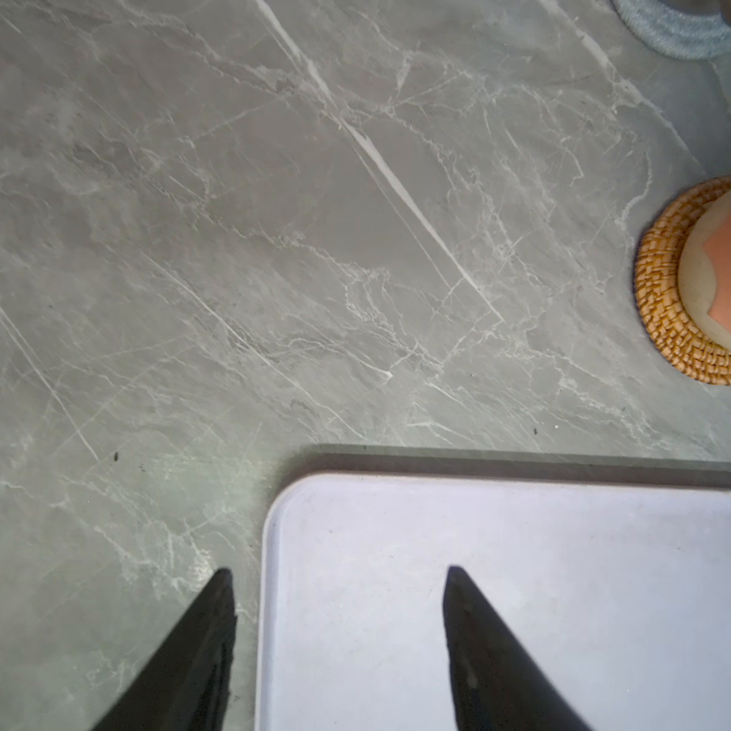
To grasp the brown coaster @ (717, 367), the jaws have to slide right.
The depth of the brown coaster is 22.9 centimeters.
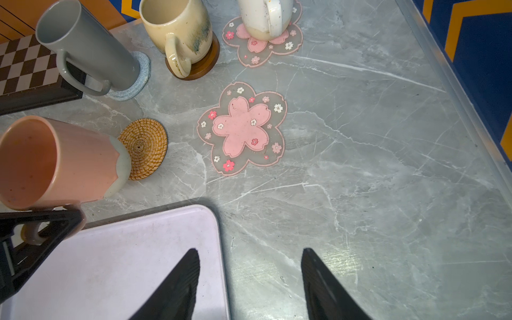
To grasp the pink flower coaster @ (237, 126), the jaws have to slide left.
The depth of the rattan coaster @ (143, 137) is 32.7 centimeters.
